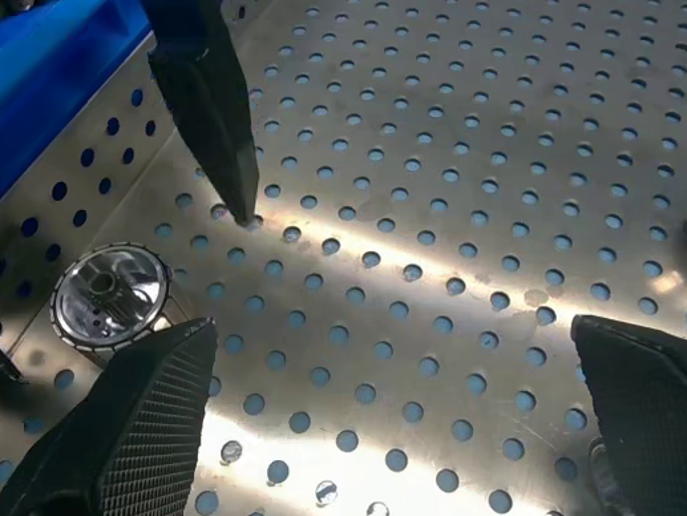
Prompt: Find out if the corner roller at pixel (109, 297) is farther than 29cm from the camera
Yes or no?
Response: No.

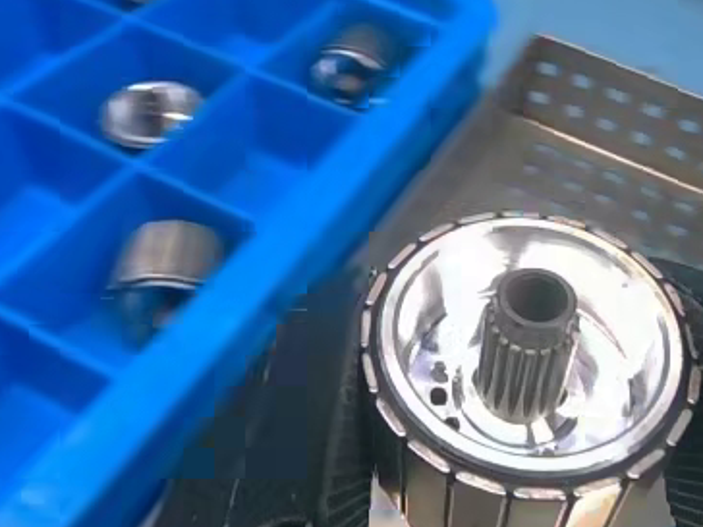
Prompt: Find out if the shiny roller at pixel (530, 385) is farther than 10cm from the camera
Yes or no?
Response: No.

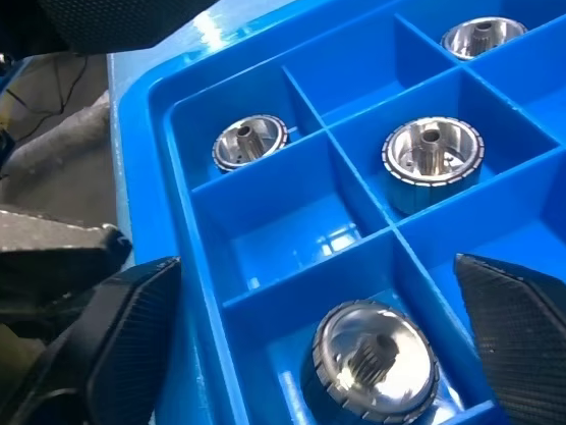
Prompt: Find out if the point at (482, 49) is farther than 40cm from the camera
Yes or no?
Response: No.

